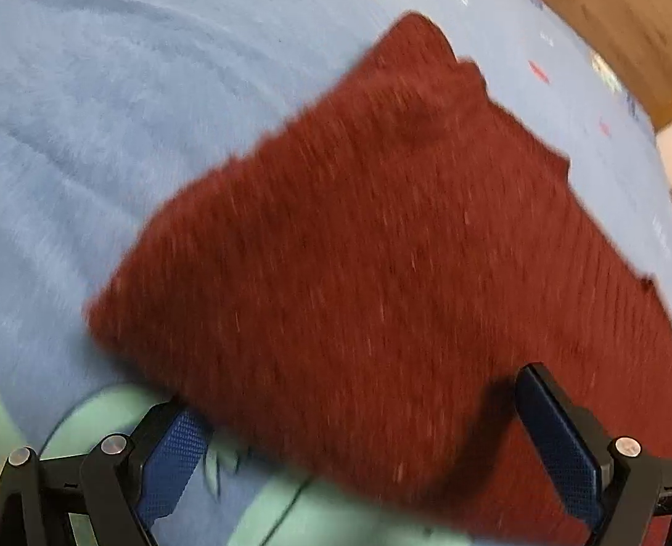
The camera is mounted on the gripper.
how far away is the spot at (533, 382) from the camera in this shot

10.7 cm

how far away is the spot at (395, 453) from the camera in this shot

10.6 cm

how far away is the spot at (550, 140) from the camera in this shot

31.5 cm

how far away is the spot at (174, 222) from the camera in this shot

10.2 cm

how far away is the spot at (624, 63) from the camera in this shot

110.1 cm

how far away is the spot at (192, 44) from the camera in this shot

14.6 cm

